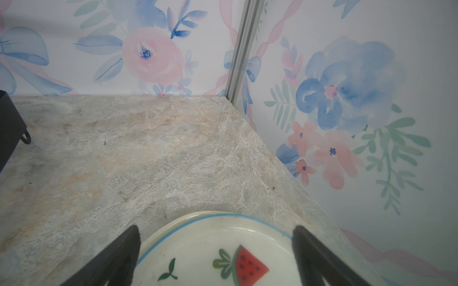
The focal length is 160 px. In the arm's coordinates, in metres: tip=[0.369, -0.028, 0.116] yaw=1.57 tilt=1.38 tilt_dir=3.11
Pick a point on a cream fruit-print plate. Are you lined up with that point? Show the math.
Cream fruit-print plate: pixel (212, 247)
Spot straight below the gripper: (198, 280)
Gap right in the image ~ 0.012 m
Gap up in the image ~ 0.025 m
Image right, in the arm's axes = (cos(yaw), sin(yaw)) = (cos(1.57), sin(1.57)) = (0.001, 1.000)
Image up, in the arm's axes = (-sin(yaw), cos(yaw)) = (-1.000, 0.001)
Move = gap right * image right + gap up * image up = 0.012 * (0.001, 1.000) + 0.025 * (-1.000, 0.001) = (-0.025, 0.012) m
Target = tip + move = (0.369, -0.028) + (-0.025, 0.012) = (0.344, -0.016) m
Distance to move = sqrt((-0.025)**2 + 0.012**2) = 0.028 m
Lined up (within 0.02 m)? 0.028 >= 0.02, so no
